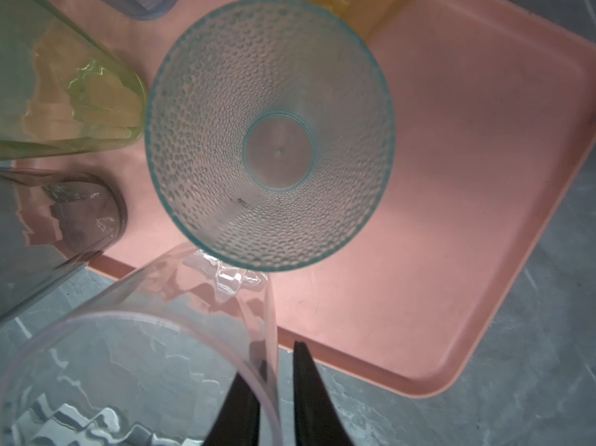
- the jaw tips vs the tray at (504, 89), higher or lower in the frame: Lower.
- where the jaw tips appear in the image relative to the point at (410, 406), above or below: Above.
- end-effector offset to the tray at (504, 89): Right 16.3 cm, up 7.7 cm, forward 13.4 cm.
